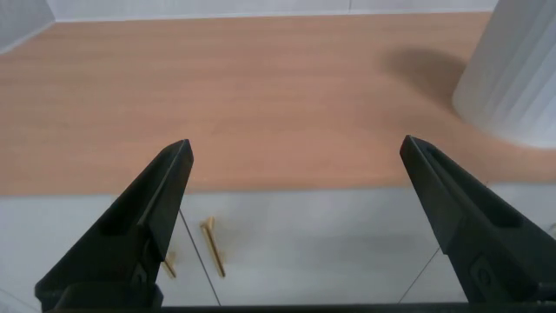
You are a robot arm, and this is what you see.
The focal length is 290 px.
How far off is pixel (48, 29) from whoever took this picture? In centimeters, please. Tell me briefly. The distance between the lens and pixel (48, 29) is 68.2 cm.
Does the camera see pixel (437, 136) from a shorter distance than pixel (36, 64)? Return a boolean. True
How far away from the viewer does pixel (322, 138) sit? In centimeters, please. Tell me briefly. The camera sees pixel (322, 138) at a depth of 35.5 cm.
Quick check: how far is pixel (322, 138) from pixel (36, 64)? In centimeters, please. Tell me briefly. The straight-line distance between pixel (322, 138) and pixel (36, 64) is 56.9 cm.
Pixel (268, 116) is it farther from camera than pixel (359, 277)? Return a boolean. False
